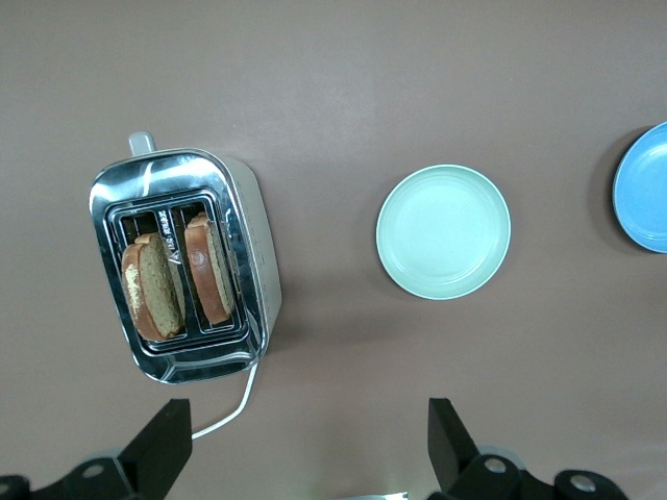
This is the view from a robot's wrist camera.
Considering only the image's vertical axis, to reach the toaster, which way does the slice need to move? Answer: Up
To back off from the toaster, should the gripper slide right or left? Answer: Right
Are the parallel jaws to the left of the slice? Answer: Nope
